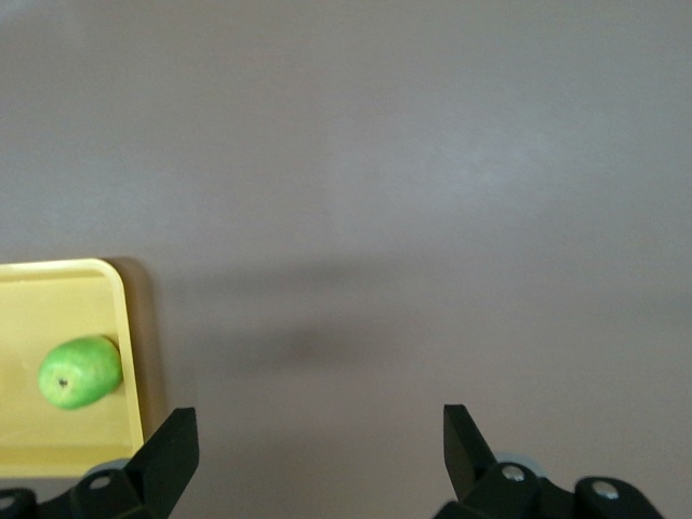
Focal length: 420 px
The horizontal offset in the image from the tool tip to the apple @ <79, 372> is 27.3 centimetres left.
The distance from the camera to the apple @ <79, 372> is 44.1 centimetres.
